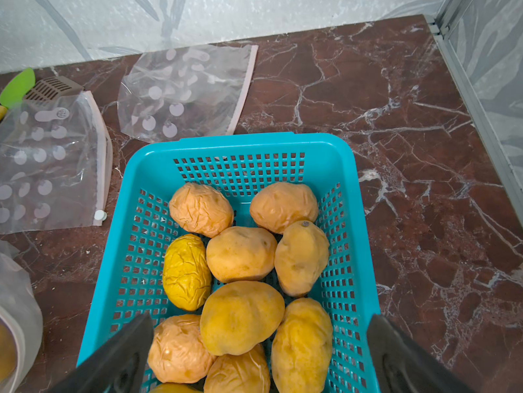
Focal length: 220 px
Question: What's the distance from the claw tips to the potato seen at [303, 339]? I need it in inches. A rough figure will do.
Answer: ~6 inches

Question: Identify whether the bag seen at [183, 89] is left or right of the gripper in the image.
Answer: left

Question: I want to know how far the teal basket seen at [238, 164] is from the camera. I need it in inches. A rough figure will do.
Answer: ~11 inches

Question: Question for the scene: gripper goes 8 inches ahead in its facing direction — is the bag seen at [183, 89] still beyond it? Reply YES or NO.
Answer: YES

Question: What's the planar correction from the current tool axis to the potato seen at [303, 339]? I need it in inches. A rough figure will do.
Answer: right: 2 inches, down: 5 inches

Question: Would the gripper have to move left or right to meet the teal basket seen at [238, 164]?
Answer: left

